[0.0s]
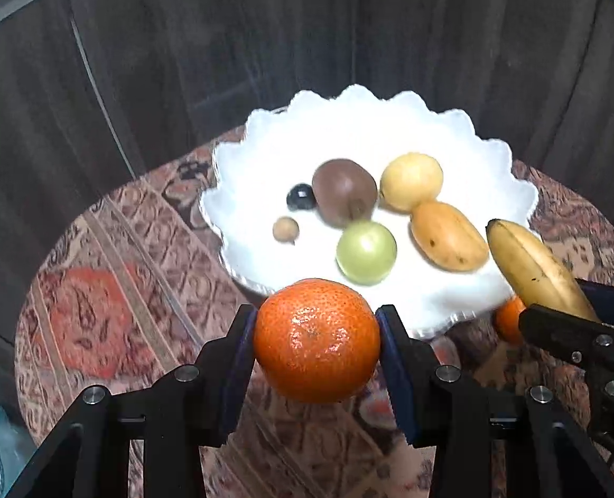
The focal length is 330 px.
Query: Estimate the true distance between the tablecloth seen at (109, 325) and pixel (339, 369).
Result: Roughly 24.2 cm
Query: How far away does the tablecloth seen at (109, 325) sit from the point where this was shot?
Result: Roughly 24.7 cm
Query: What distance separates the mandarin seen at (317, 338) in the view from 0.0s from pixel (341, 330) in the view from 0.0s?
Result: Roughly 0.9 cm
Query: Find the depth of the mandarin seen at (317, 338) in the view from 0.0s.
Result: Roughly 9.8 cm
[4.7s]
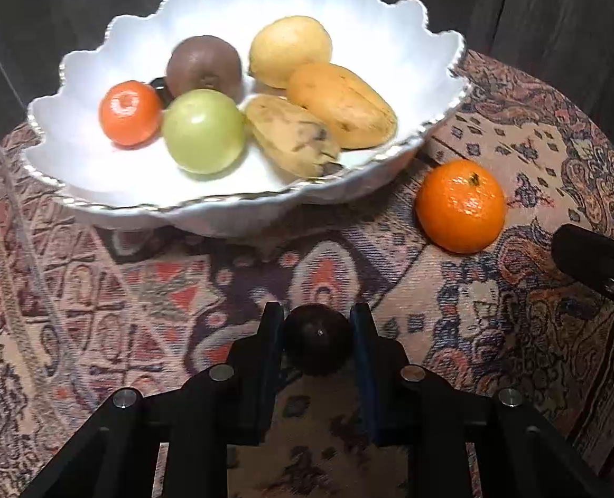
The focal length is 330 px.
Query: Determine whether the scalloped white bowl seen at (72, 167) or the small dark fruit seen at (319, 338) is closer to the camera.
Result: The small dark fruit
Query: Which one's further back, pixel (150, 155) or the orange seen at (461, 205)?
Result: Pixel (150, 155)
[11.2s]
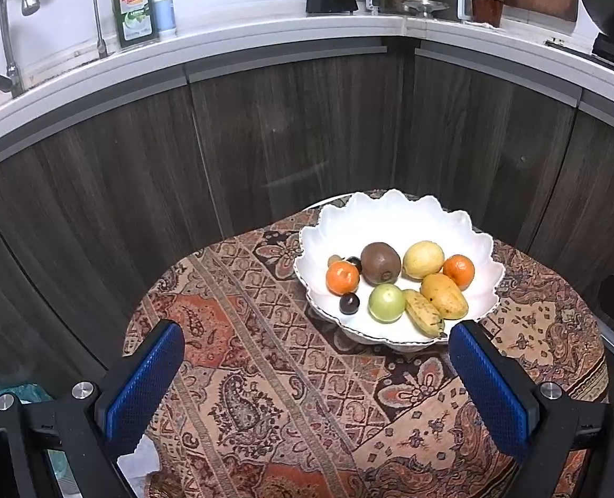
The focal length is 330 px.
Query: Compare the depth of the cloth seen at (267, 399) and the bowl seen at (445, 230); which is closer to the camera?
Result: The cloth
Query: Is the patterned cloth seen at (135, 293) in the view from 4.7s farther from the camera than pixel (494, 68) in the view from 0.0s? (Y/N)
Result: N
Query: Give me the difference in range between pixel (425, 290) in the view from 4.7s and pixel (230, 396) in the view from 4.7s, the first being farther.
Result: Roughly 7.5 cm
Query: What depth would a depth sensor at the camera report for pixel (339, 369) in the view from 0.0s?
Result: Roughly 9.6 cm
